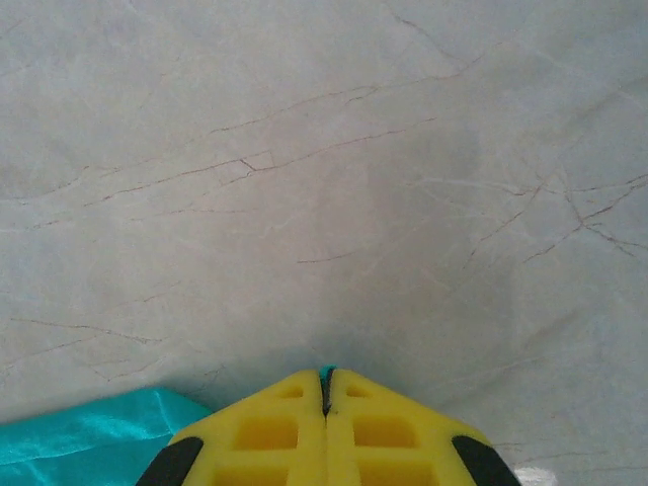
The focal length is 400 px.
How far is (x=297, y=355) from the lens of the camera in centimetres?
11.8

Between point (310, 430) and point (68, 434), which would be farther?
point (68, 434)

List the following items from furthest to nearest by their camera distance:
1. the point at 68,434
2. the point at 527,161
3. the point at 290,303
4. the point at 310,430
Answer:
the point at 68,434 → the point at 290,303 → the point at 527,161 → the point at 310,430

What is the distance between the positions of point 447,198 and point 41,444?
163mm

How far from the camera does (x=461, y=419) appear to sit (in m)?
0.110

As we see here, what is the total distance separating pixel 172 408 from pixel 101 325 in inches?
1.46

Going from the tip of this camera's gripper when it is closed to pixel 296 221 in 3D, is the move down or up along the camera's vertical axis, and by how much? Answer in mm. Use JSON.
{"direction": "up", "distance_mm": 42}

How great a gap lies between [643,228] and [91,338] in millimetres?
164

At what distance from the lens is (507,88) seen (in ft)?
0.309

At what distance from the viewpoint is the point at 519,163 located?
0.096 m

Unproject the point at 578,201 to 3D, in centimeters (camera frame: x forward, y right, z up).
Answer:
(9.4, 6.2, 1.0)

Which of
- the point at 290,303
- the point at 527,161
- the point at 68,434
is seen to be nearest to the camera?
the point at 527,161

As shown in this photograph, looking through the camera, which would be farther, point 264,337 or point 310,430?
point 264,337

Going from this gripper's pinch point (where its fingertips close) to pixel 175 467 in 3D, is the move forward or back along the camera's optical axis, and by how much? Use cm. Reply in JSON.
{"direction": "back", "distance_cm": 3.7}

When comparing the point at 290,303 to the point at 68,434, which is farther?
the point at 68,434

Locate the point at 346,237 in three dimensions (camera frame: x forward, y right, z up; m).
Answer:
(0.109, 0.008, 0.002)

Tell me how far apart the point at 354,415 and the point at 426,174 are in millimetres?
61

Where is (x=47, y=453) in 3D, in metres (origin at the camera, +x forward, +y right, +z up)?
(0.143, -0.099, -0.076)

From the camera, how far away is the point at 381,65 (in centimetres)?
10.0

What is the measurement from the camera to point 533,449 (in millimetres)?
107

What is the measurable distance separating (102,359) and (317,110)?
0.110 meters

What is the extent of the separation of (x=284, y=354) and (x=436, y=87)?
3.34 inches

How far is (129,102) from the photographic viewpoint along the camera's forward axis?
118 mm

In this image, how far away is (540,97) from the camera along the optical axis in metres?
0.093

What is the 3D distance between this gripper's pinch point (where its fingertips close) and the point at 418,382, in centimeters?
3.2

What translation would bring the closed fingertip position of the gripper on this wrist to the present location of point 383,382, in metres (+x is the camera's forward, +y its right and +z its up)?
(0.021, 0.017, -0.004)

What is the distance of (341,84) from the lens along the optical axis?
0.103 m
